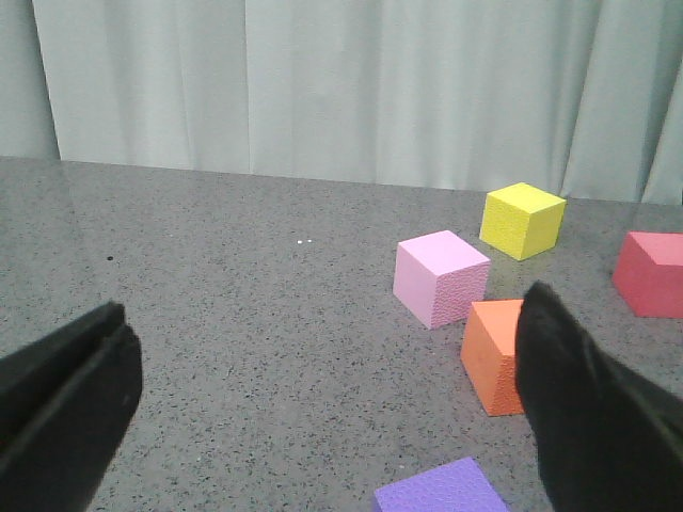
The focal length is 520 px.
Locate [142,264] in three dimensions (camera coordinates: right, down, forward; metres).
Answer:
(-0.210, 0.033, 0.553)

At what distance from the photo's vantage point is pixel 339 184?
0.751 m

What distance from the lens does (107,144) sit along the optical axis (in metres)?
0.776

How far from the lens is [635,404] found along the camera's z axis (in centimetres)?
7.0

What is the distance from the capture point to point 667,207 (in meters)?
0.721

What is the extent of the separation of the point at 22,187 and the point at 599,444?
0.787 meters

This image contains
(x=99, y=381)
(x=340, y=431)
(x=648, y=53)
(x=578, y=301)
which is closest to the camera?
(x=99, y=381)

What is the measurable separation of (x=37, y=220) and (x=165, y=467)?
16.22 inches

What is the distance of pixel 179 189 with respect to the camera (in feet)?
2.357

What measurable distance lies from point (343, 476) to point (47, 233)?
0.455m

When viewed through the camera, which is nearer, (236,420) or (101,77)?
(236,420)

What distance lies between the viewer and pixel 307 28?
66.3 cm

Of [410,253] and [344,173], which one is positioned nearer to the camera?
[410,253]

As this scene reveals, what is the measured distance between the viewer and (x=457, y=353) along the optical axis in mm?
447

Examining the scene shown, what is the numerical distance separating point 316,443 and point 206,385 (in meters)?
0.101

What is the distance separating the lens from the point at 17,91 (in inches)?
29.68

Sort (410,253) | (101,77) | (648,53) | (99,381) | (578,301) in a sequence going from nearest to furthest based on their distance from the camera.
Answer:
(99,381) < (410,253) < (578,301) < (648,53) < (101,77)

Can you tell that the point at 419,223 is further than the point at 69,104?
No

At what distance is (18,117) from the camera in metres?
0.774

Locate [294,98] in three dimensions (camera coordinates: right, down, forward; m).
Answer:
(-0.065, -0.180, 0.707)

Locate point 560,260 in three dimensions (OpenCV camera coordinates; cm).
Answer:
(24.4, 3.2, 58.8)

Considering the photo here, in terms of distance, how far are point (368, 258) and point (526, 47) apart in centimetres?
33.3

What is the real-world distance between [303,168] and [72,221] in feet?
1.005
